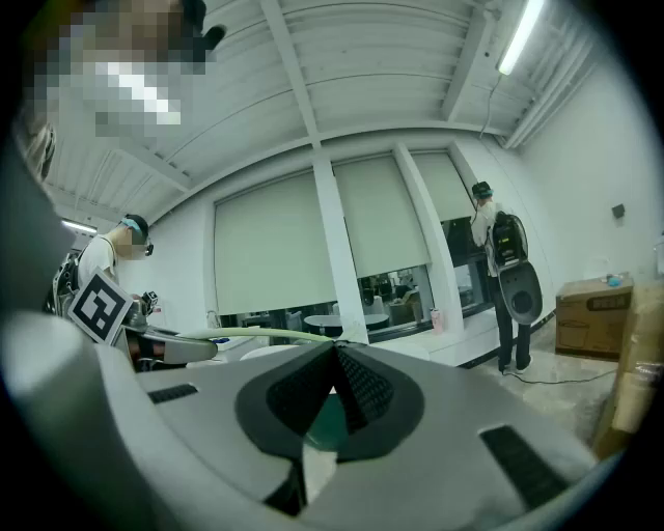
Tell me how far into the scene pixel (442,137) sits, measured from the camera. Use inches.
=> Close to 55.9 in.
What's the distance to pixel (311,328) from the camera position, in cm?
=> The camera is 182.1 cm from pixel (311,328).
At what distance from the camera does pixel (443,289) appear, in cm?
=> I'd say 131.5 cm.
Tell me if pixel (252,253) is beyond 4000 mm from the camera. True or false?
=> false
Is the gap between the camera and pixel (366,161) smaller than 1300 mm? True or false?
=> false
